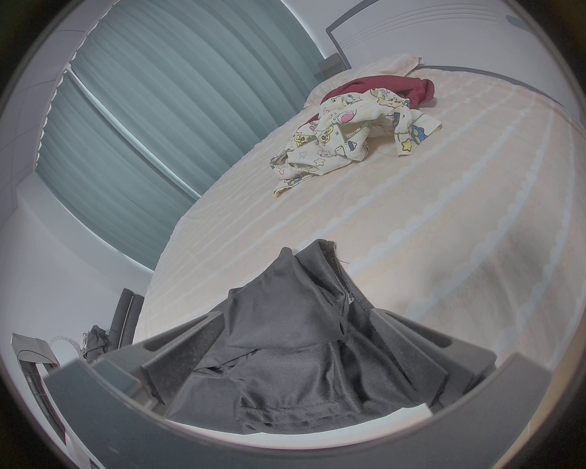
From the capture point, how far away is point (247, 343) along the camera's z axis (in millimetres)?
170

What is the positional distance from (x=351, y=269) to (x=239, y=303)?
17.0cm

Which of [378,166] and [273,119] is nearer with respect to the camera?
[378,166]

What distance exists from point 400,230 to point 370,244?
41 mm

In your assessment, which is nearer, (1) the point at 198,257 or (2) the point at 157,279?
(1) the point at 198,257

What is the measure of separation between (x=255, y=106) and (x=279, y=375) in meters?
1.633

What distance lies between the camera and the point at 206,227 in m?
0.607

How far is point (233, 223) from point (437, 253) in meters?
0.465

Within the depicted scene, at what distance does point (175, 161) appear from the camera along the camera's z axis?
1.209 m

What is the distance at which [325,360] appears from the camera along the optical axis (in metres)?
0.123

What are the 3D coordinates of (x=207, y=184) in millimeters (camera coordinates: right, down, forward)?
(-859, -511, 1453)

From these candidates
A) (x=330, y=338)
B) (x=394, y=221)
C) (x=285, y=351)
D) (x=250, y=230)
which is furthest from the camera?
(x=250, y=230)

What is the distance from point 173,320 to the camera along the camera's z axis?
36.4 centimetres

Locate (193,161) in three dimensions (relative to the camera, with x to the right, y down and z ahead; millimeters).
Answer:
(-936, -697, 1272)

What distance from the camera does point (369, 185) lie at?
0.232 metres

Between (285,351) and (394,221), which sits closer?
(285,351)

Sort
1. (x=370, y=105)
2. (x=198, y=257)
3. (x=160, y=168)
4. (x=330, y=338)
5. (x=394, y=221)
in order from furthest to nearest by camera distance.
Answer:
1. (x=160, y=168)
2. (x=198, y=257)
3. (x=370, y=105)
4. (x=394, y=221)
5. (x=330, y=338)

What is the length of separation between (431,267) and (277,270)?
184 millimetres

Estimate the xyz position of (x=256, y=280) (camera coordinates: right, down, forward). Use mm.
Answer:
(-54, 70, 232)

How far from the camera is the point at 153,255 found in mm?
1800

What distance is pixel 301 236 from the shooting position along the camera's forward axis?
25.9 centimetres

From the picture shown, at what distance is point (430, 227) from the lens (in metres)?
0.144

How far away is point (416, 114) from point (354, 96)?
0.146 m
